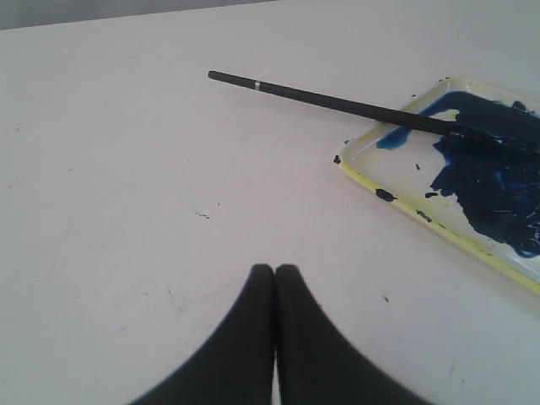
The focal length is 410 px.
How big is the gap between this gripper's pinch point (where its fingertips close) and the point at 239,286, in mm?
158

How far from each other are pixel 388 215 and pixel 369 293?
69 millimetres

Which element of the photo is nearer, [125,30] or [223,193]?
[223,193]

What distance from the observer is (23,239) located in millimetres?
322

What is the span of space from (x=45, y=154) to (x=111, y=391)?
0.840 ft

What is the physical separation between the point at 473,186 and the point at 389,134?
84mm

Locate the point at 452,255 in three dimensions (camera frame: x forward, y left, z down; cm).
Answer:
(27.7, -12.2, 4.7)

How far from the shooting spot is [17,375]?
242 mm

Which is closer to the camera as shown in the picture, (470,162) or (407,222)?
(407,222)

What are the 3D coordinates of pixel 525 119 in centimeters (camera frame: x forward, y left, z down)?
(37.0, -22.6, -5.7)

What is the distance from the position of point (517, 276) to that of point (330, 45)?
35.9 centimetres

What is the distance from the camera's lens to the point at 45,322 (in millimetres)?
267

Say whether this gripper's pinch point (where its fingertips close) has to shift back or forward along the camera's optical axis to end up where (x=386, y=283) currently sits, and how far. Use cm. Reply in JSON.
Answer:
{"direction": "forward", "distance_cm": 14.6}

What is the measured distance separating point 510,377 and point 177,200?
250mm

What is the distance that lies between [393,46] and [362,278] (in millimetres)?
337

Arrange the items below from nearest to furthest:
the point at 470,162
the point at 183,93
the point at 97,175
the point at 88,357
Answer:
the point at 88,357, the point at 470,162, the point at 97,175, the point at 183,93

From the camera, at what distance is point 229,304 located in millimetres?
264

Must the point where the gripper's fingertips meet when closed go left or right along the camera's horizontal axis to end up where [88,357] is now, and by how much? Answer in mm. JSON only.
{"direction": "left", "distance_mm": 108}

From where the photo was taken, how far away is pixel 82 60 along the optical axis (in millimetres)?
552

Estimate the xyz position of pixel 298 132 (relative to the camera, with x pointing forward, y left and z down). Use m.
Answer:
(0.395, -0.028, -0.049)

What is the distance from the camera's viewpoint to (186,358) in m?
0.24

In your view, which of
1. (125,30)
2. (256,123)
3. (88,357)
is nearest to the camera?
(88,357)

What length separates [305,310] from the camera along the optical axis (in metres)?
0.09

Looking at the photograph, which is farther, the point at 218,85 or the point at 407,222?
the point at 218,85

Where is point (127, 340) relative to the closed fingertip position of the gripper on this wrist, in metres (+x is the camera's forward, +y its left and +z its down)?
(0.133, 0.087, 0.063)

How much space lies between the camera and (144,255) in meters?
0.30

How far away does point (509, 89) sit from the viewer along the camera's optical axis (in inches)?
16.16
